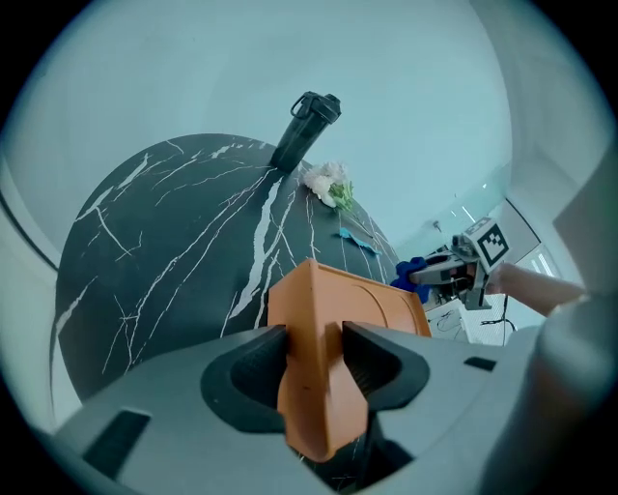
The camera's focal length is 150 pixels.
Camera distance of the cloth at (x=403, y=272) in centimetres? Answer in JSON.
Answer: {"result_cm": 24.7}
Camera distance of the box at (x=333, y=320) in centimetres? Answer in JSON.
Answer: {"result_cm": 10.2}
Camera distance of point (x=382, y=253) in centimetres? Answer in JSON.
Answer: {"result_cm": 46.0}
